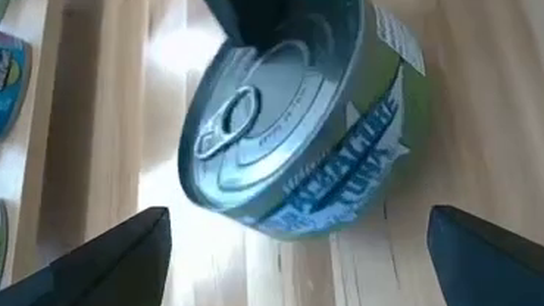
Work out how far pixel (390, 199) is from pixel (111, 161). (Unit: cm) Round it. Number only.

21

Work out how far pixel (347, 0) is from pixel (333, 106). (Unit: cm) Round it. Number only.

3

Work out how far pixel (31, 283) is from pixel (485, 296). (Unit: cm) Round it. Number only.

8

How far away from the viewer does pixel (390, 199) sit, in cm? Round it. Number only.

15

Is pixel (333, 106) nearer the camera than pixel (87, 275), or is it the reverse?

pixel (87, 275)

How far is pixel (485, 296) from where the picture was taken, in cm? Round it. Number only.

9

